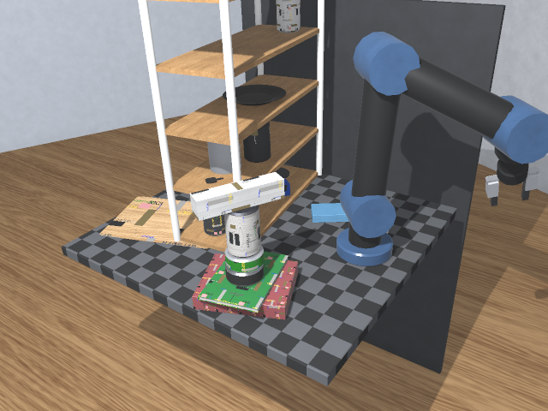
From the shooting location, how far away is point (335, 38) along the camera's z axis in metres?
1.60

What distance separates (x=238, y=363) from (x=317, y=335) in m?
1.02

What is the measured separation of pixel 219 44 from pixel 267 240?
0.52 meters

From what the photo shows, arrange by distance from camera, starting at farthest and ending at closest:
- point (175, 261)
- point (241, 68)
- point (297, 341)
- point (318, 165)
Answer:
point (318, 165)
point (175, 261)
point (241, 68)
point (297, 341)

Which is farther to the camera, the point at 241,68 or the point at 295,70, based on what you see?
the point at 295,70

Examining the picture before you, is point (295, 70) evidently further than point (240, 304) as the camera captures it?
Yes

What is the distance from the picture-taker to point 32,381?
195.3cm

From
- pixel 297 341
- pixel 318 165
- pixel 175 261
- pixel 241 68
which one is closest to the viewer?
pixel 297 341

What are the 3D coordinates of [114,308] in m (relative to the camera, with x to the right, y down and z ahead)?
(-0.705, 0.455, 2.302)

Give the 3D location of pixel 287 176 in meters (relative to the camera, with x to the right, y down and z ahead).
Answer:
(0.043, -0.092, 1.673)

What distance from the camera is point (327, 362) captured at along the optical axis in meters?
1.00

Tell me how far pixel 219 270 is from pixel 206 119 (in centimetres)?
37.6

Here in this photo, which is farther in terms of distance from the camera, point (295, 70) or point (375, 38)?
point (295, 70)

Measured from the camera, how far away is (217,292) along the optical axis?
112.4 cm

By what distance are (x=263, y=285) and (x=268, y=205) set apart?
41.4 centimetres

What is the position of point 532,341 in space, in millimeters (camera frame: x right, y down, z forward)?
(1015, 534, 2051)

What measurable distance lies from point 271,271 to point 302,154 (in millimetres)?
762

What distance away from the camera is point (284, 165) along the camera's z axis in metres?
1.75

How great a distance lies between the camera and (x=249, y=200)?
106.9 centimetres

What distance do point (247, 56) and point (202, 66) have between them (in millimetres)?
122

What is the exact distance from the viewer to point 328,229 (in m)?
1.41

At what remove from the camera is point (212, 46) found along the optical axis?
131.9 cm

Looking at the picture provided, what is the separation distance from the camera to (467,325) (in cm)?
213.8
